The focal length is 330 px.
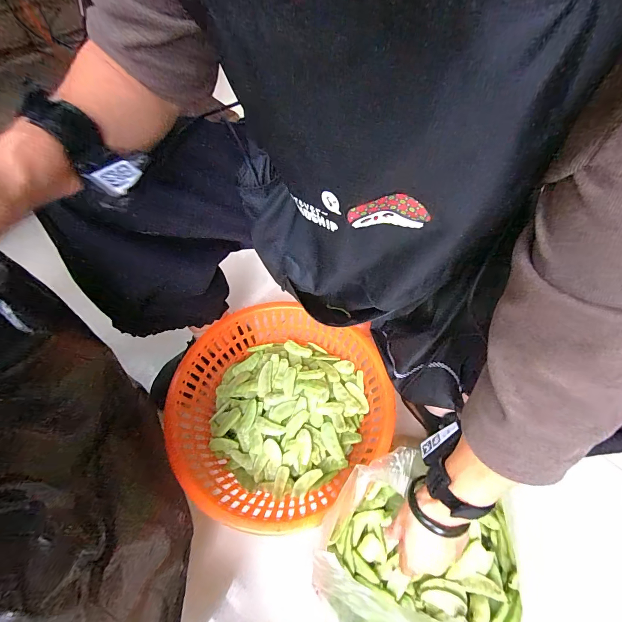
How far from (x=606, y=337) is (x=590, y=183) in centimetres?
8.6

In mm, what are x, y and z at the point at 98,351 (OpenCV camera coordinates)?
(-230, 43, 355)

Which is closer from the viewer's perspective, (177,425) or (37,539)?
(37,539)

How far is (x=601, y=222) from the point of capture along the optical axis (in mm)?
164

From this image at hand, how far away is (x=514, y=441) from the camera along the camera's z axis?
0.251 metres

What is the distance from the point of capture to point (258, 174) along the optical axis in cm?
41.9

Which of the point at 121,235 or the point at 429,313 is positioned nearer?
the point at 121,235

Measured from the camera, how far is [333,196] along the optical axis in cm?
23.9

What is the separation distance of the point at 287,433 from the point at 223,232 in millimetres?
342

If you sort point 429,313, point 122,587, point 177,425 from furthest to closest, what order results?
point 177,425
point 429,313
point 122,587

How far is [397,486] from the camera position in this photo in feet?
1.334

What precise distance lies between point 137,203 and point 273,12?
275mm

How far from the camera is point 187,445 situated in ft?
1.729

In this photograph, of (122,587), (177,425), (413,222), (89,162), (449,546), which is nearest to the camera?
(413,222)

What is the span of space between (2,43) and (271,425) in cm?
179.0

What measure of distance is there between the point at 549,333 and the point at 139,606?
460mm

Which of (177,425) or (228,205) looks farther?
(177,425)

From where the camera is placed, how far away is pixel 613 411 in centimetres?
21.1

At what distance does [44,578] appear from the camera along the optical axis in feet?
0.758

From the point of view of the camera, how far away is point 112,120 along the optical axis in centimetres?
29.4

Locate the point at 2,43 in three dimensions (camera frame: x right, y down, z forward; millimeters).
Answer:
(-1177, -1020, 1255)

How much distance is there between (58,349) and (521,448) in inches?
15.50

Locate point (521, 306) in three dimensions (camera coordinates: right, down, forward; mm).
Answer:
(146, -3, 228)
